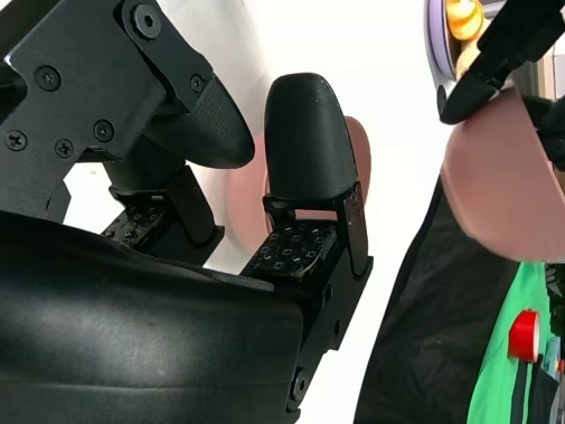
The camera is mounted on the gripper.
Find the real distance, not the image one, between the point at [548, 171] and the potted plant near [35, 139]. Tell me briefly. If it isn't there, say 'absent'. absent
Depth to the held bowl, please. Tell me briefly. If it isn't there, say 'absent'. 0.26 m, roughly.
